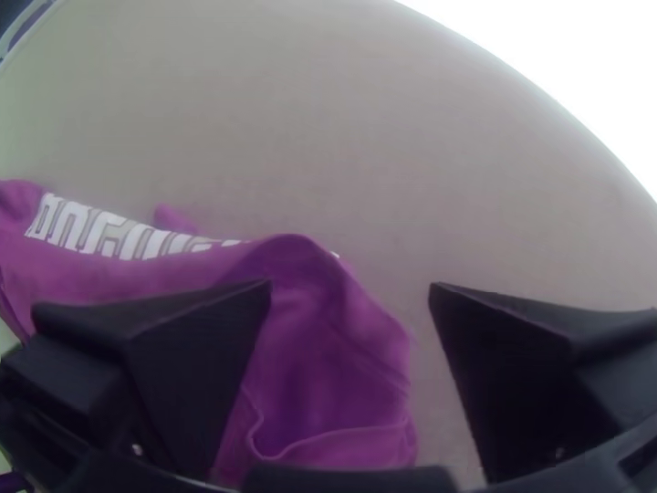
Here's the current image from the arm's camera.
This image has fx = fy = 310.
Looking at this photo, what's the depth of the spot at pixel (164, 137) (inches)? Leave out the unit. 8.3
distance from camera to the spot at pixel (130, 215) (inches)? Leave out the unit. 7.9
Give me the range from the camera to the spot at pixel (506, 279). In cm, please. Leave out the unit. 18.4
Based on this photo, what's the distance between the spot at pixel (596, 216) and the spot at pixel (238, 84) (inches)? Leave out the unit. 12.3
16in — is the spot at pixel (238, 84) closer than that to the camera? Yep.
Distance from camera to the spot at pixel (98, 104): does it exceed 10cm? Yep.
